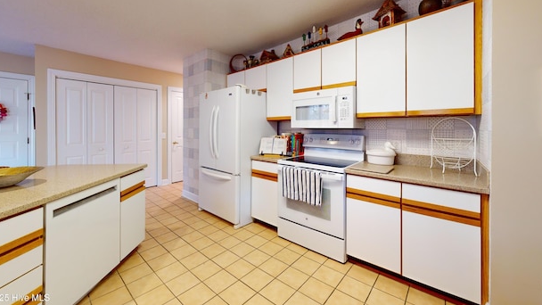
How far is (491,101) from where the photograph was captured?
1.30 metres

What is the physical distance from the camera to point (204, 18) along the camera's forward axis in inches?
96.9

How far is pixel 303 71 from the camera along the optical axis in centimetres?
251

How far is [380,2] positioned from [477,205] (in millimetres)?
2004

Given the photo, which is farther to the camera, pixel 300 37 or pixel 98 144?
pixel 98 144

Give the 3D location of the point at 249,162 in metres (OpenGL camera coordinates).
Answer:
(-0.28, -0.13, -2.77)

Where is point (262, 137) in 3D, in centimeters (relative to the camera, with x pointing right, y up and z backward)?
(-12, 20, -294)

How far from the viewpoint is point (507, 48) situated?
1247 millimetres

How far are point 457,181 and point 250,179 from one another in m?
2.03

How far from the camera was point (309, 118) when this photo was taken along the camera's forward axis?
7.94ft

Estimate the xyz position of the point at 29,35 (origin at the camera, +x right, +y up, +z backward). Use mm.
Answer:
(-3243, 1577, -2818)

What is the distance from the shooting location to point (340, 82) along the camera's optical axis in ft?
7.24

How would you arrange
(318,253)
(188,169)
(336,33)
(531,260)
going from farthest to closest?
(188,169)
(336,33)
(318,253)
(531,260)

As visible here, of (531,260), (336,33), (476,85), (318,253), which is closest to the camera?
(531,260)

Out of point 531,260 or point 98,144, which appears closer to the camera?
point 531,260

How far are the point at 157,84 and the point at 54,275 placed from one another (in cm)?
414

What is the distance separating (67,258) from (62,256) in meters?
0.04

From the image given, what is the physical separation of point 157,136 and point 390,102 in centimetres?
441

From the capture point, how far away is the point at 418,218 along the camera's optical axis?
62.4 inches

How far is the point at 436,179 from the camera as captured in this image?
1.55 metres

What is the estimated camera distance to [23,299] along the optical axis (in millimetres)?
1021

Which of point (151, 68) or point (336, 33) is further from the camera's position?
point (151, 68)

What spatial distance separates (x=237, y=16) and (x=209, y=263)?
260 centimetres
